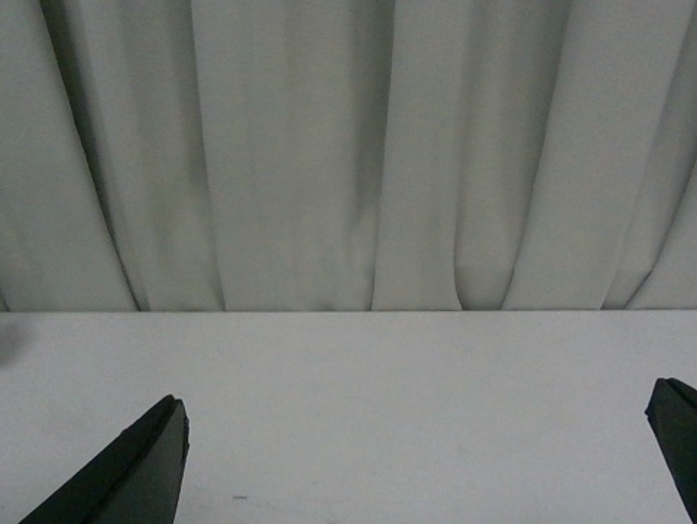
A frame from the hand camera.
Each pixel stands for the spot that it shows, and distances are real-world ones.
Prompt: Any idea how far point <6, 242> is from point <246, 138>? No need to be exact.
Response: Looks like 25 centimetres.

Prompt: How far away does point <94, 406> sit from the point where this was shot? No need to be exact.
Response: 47 centimetres or so.

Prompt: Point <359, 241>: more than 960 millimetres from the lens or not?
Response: no

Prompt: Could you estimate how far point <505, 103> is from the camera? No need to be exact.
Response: It's about 45 centimetres away.

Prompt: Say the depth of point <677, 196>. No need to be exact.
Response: Its depth is about 50 centimetres.

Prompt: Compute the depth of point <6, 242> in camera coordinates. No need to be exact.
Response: Looks like 51 centimetres.

